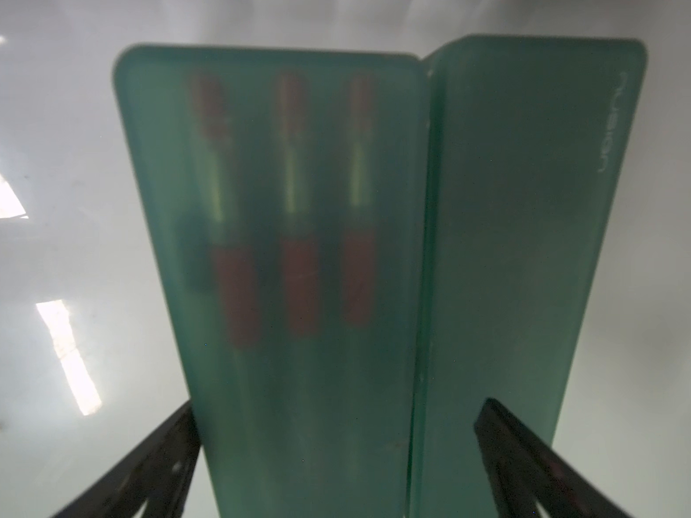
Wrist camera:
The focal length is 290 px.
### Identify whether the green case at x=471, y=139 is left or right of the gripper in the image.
right

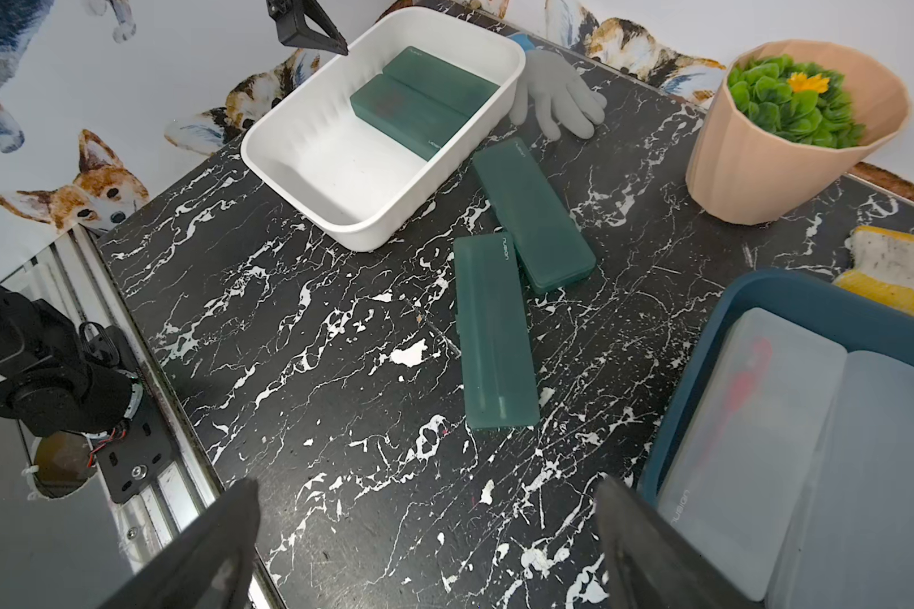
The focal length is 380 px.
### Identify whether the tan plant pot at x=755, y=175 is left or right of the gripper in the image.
right

